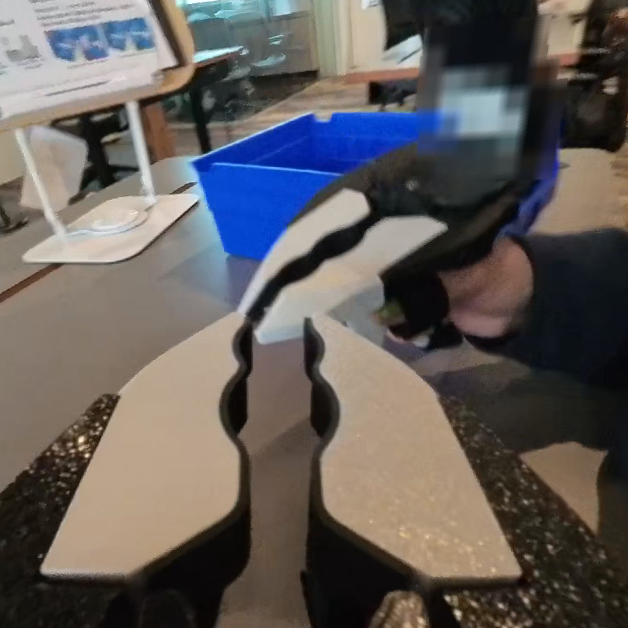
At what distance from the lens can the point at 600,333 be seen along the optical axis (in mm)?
274

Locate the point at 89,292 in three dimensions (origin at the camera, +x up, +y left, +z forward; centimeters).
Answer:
(2.1, 24.3, 47.7)

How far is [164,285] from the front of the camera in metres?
0.477

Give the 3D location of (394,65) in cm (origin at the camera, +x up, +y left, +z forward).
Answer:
(92.1, -27.9, 186.0)

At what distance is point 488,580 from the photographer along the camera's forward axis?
0.062 meters

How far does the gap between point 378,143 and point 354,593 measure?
21.97 inches

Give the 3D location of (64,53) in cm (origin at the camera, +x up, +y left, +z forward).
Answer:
(29.1, 28.6, 52.8)

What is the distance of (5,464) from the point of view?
11.01 inches

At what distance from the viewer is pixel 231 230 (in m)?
0.497

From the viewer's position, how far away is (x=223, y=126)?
4.714 metres

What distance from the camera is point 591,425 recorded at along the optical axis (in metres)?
0.278

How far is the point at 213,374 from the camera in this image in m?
0.099

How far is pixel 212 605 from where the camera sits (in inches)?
7.76
